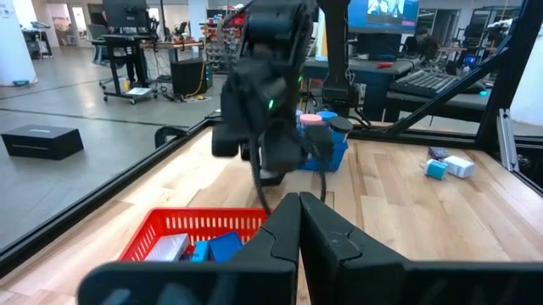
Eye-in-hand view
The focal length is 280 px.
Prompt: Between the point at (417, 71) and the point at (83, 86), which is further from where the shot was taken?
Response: The point at (83, 86)

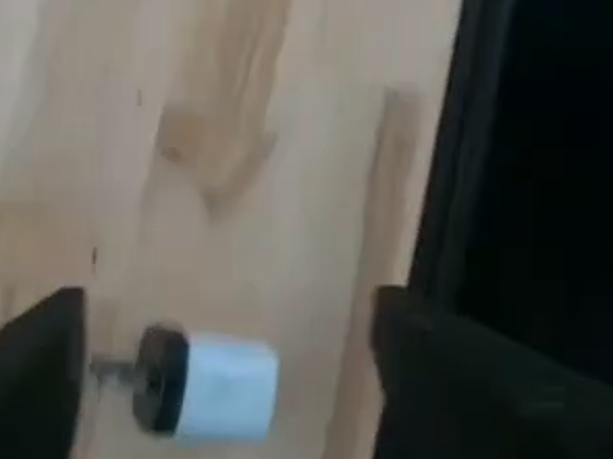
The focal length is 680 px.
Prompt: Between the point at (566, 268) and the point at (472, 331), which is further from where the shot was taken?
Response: The point at (566, 268)

